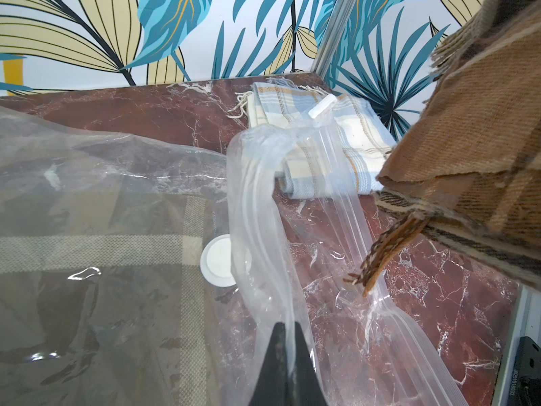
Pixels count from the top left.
Input: 1000 millimetres: is the spot at column 275, row 38 farther than that from the camera?
Options: No | Yes
Output: No
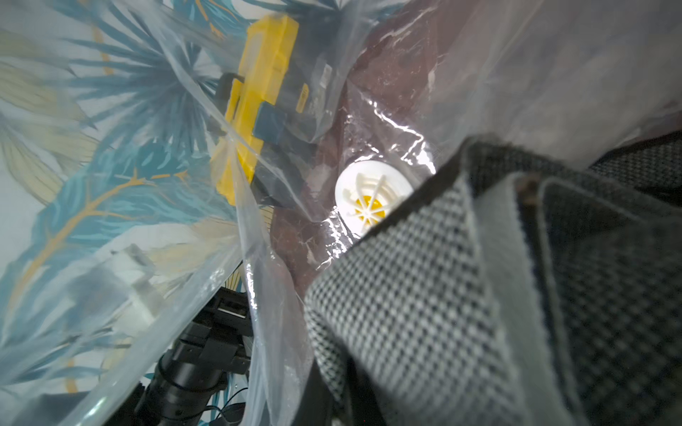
Input: 300 millimetres: is the spot at column 157, row 99 farther than that from the camera?
Options: No | Yes
Output: Yes
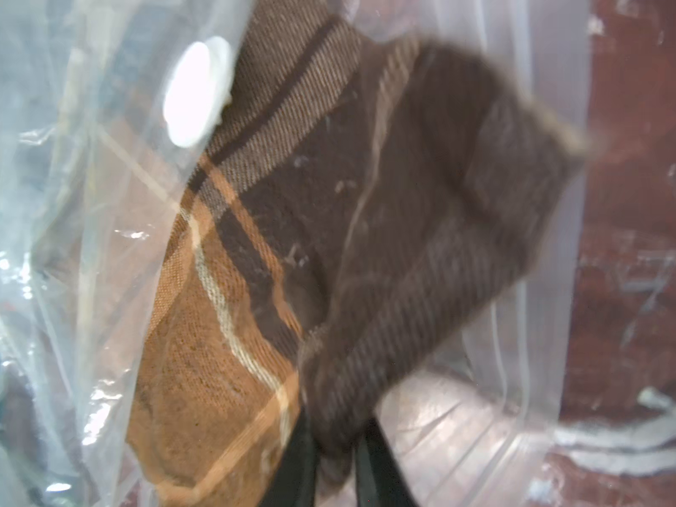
Input: 54 millimetres: is the spot at column 660, row 472 farther than that from the camera?
Options: No | Yes
Output: Yes
